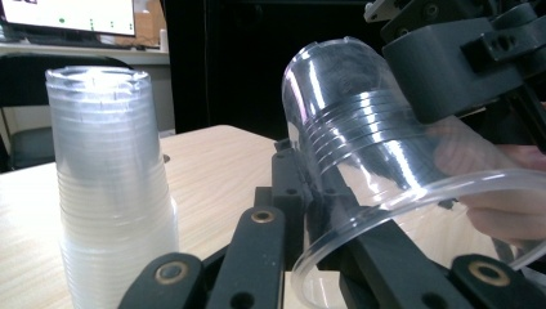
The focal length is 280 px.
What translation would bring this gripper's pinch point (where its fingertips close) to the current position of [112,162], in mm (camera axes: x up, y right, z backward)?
(3, -96, -36)

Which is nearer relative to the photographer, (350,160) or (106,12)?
(350,160)

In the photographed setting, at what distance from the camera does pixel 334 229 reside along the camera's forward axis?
2.81 inches

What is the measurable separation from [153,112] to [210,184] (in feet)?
0.877

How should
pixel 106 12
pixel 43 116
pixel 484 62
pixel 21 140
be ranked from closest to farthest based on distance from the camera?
pixel 484 62 → pixel 21 140 → pixel 43 116 → pixel 106 12

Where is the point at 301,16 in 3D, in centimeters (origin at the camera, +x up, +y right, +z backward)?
(57.9, 12.0, -116.3)

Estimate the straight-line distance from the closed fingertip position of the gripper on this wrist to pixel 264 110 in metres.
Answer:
1.267

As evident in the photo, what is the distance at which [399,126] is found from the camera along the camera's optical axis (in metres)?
0.078

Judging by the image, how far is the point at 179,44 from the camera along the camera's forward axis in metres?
1.281

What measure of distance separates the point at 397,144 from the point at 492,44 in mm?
30

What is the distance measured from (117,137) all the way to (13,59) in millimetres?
942

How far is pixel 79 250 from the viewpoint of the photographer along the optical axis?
0.159m

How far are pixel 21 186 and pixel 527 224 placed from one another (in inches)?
19.92

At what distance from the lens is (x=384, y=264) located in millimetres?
55

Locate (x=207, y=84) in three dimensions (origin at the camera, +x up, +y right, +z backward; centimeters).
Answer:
(33.6, -31.1, -133.2)

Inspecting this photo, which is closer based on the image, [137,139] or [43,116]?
[137,139]

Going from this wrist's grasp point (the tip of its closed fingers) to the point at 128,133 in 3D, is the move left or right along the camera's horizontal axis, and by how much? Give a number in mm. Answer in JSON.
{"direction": "left", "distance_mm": 88}

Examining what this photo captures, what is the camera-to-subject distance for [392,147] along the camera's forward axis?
7.5 cm

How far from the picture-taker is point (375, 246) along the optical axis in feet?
0.198

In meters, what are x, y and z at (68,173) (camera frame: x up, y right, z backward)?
(-0.010, -0.109, -0.147)

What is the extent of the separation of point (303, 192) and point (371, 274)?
1.28 inches

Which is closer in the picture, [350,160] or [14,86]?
[350,160]

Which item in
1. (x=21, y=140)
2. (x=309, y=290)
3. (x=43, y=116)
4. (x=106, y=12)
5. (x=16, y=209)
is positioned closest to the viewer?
(x=309, y=290)

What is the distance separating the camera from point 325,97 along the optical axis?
0.334ft

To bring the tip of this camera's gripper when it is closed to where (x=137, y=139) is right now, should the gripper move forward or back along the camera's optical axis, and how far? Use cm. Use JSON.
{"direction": "forward", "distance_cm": 4.2}

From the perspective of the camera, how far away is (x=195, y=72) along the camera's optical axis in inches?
52.06

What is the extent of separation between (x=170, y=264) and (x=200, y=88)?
1371 millimetres
